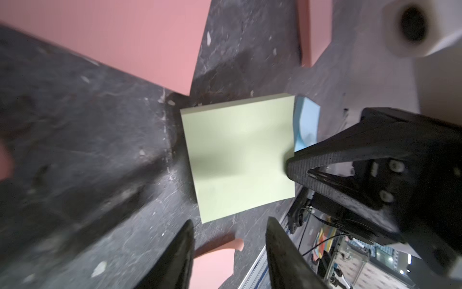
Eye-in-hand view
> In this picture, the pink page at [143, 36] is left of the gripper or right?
Left
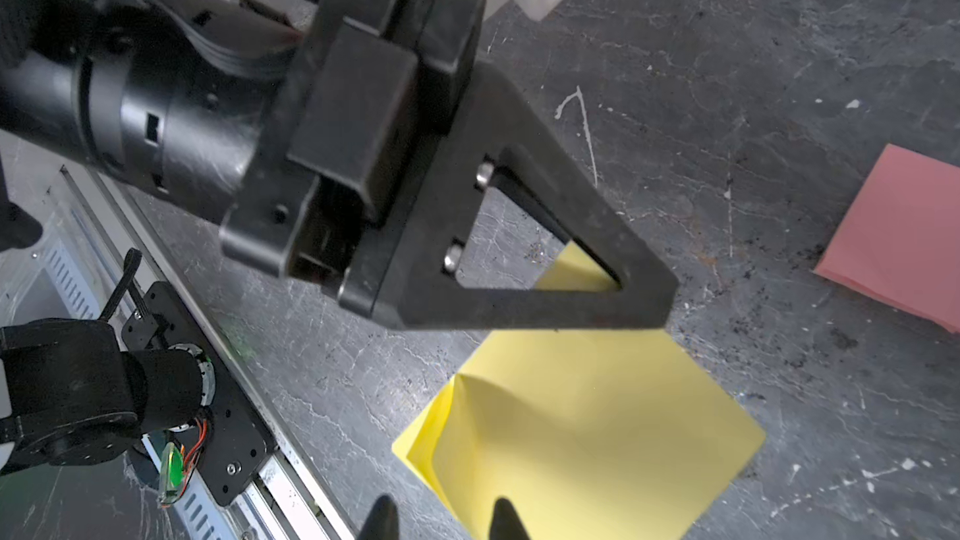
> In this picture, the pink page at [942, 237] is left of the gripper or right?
Right
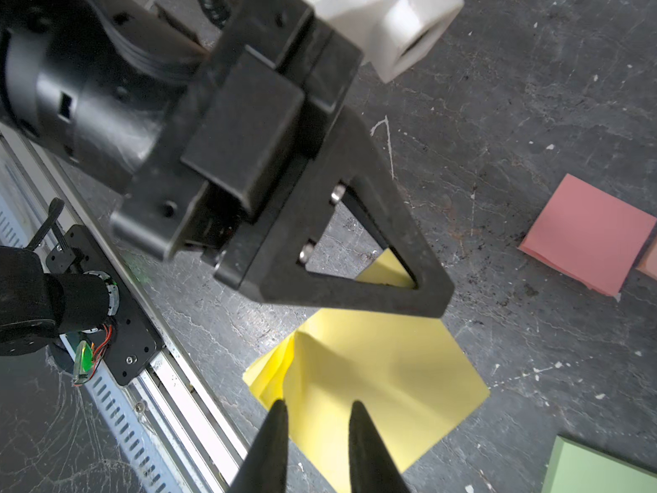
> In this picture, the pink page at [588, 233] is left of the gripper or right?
Right
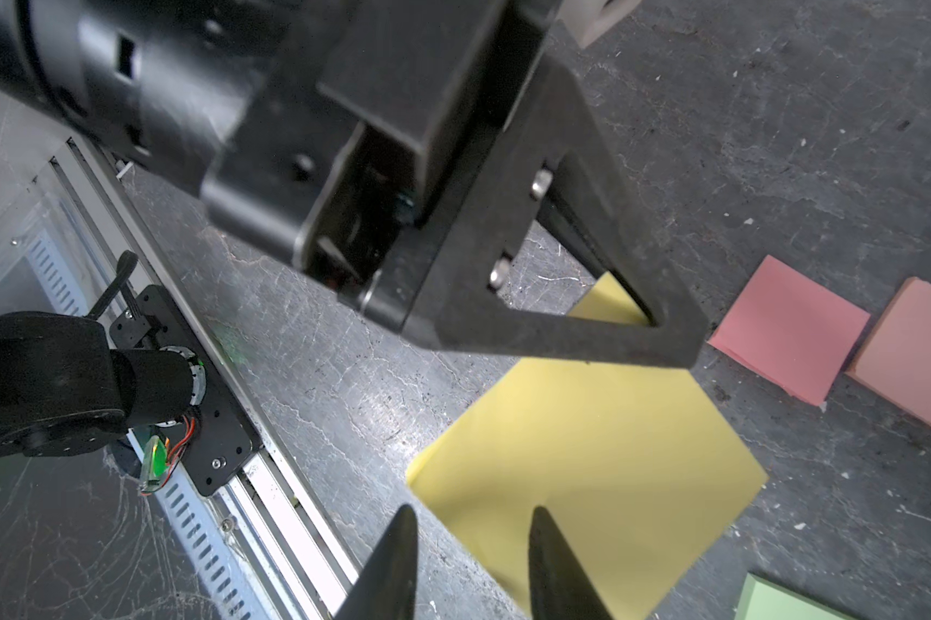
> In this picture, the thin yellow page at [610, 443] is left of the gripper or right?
Right
